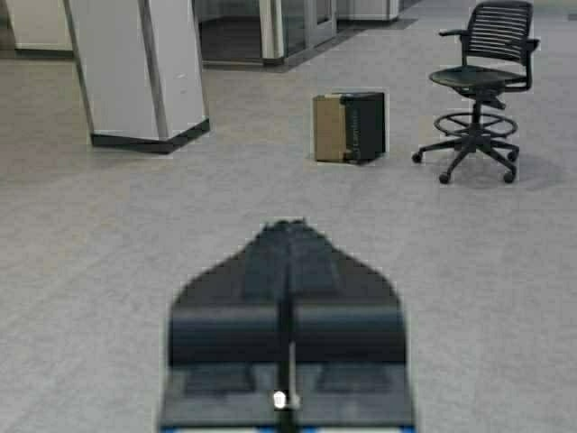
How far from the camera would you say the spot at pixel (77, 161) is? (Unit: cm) about 373cm
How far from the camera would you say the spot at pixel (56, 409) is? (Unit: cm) about 175cm
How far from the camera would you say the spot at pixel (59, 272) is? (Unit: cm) about 248cm
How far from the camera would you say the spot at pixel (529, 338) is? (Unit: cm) about 198cm
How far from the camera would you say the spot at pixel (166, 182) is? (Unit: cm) about 334cm
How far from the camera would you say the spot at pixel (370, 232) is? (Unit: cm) about 272cm
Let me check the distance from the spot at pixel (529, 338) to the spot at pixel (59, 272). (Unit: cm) about 189cm
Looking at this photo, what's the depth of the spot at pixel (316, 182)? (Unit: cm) about 327cm
